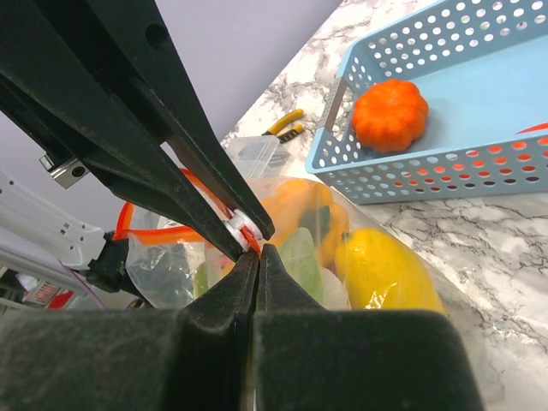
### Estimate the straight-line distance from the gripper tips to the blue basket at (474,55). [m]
Close to 0.387 m.

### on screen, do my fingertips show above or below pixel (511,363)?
The fingertips appear above pixel (511,363) in the image.

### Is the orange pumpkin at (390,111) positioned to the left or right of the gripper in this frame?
Easy: right.

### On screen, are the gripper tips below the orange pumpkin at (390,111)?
Yes.

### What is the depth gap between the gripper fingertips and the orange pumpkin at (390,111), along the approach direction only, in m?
Roughly 0.229 m.

